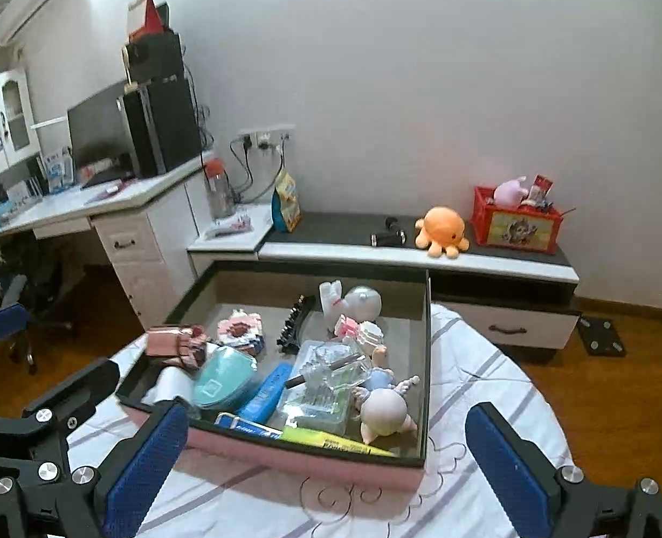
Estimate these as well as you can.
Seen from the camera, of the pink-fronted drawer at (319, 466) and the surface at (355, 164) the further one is the surface at (355, 164).
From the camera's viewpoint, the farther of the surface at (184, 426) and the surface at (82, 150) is the surface at (82, 150).
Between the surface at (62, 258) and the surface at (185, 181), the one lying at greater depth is the surface at (62, 258).
